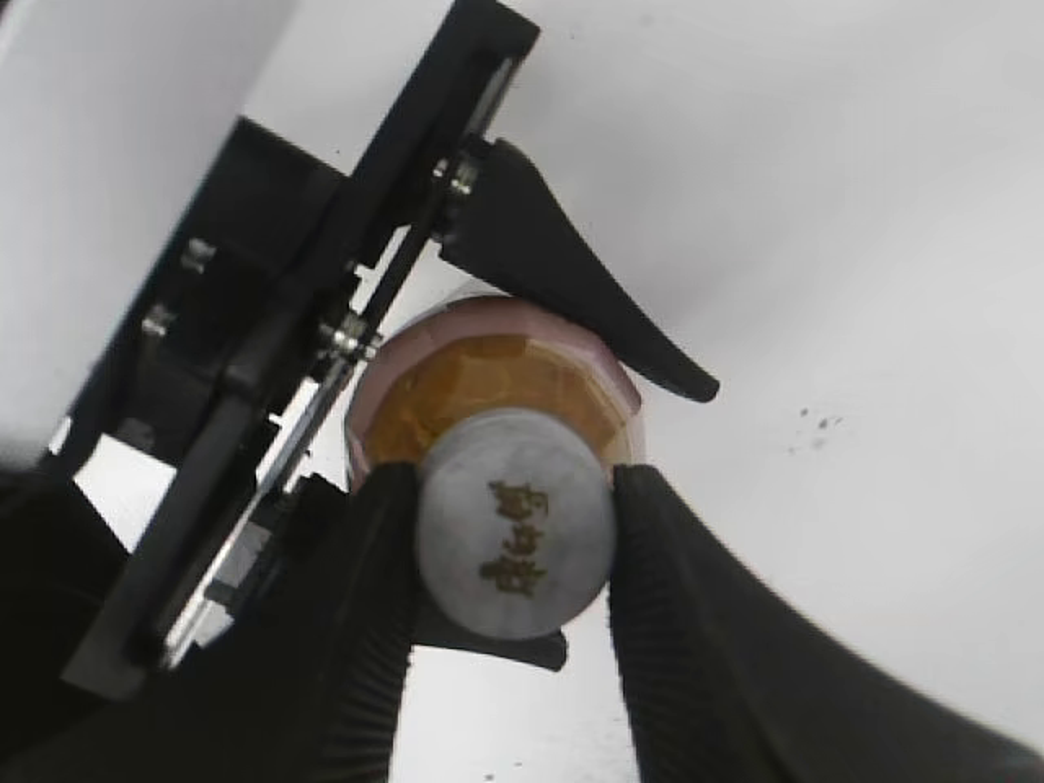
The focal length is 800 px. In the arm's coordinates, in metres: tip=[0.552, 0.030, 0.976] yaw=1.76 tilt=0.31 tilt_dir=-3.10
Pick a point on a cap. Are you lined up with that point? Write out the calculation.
Cap: at (516, 548)
Where the gripper would land: (518, 529)
Gap right in the image ≈ 0.000 m
Gap up in the image ≈ 0.003 m
Image right, in the arm's axes = (cos(yaw), sin(yaw)) = (cos(1.76), sin(1.76)) = (-0.188, 0.982)
Image up, in the arm's axes = (-sin(yaw), cos(yaw)) = (-0.982, -0.188)
Move = gap right × image right + gap up × image up = 0.000 × (-0.188, 0.982) + 0.003 × (-0.982, -0.188) = (-0.003, -0.001) m
Target = tip + move = (0.552, 0.030) + (-0.003, -0.001) = (0.549, 0.029) m
Distance to move = √((-0.003)² + (-0.001)²) = 0.003 m
Lined up (within 0.02 m)? 0.003 < 0.02, so yes
